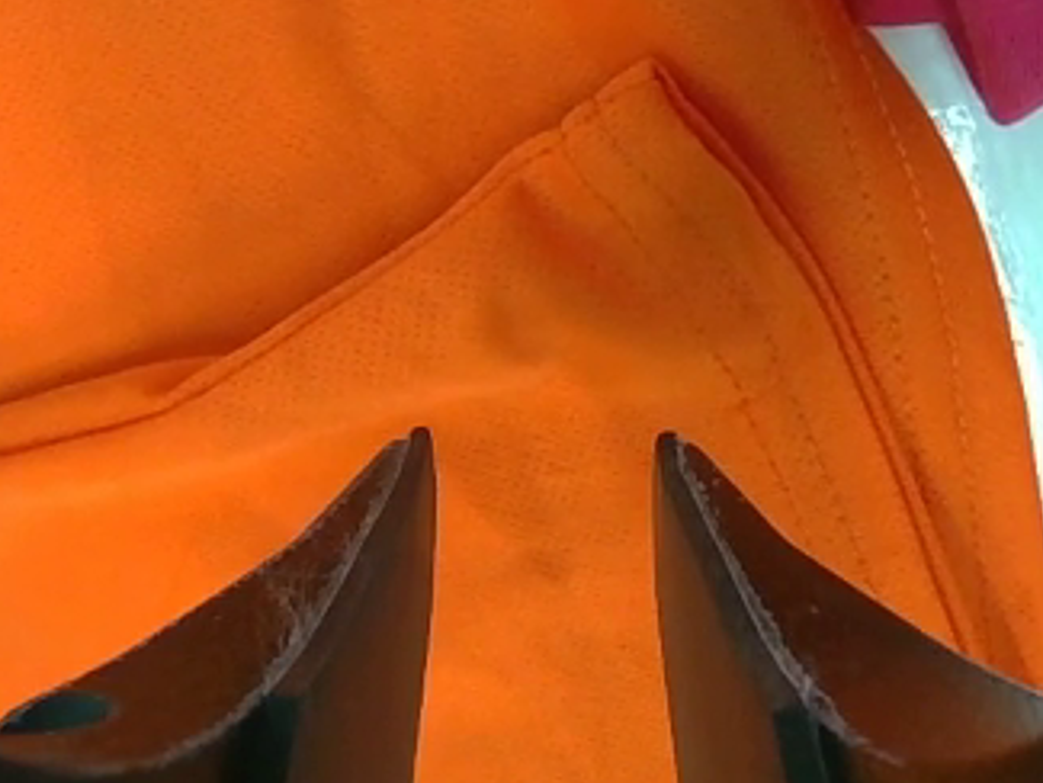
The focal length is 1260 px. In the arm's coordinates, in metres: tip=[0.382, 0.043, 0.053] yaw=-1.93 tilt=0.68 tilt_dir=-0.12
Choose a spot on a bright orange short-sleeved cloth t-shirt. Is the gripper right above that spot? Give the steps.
Bright orange short-sleeved cloth t-shirt: pixel (181, 17)
Where the gripper would land: (593, 385)
Gap right in the picture ≈ -0.061 m
Gap up in the picture ≈ 0.055 m
Picture right, in the arm's axes = (cos(yaw), sin(yaw)) = (cos(-1.93), sin(-1.93)) = (-0.352, -0.936)
Picture up, in the arm's axes = (-sin(yaw), cos(yaw)) = (0.936, -0.352)
Move = gap right × picture right + gap up × picture up = -0.061 × (-0.352, -0.936) + 0.055 × (0.936, -0.352) = (0.073, 0.038) m
New position = tip + move = (0.382, 0.043) + (0.073, 0.038) = (0.455, 0.081) m
Length of the move = √(0.073² + 0.038²) = 0.082 m
Lined up (within 0.02 m)? 0.082 ≥ 0.02, so no
